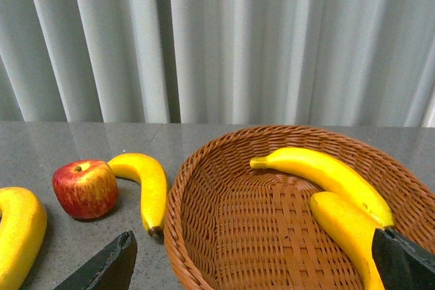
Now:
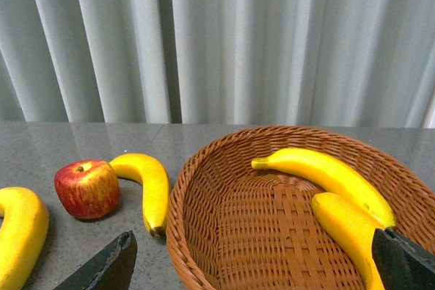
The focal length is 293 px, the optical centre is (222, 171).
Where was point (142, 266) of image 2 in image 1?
[140, 265]
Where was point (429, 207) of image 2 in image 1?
[427, 206]
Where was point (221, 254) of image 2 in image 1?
[219, 253]
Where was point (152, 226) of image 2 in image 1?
[150, 226]
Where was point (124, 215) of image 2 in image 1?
[122, 215]
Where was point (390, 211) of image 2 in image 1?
[389, 210]
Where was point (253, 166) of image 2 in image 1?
[251, 165]
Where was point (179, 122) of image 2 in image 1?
[178, 121]
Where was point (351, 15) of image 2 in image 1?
[350, 14]
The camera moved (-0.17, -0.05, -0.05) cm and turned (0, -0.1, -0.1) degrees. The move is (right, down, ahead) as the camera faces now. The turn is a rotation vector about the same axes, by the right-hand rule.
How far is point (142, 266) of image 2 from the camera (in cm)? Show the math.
Same point in image 1: (140, 265)
Lens distortion: small
Without the rotation = (140, 265) rotated by (0, 0.1, 0.1) degrees = (140, 265)
Disparity in x = 140 - 142 = -2 px, too small to triangulate
Depth ~ 29.2 cm
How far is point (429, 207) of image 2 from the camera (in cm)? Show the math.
Same point in image 1: (427, 206)
Lens distortion: small
Without the rotation = (427, 206) rotated by (0, 0.1, 0.1) degrees = (428, 206)
Disparity in x = 428 - 429 = -1 px, too small to triangulate
Depth ~ 27.9 cm
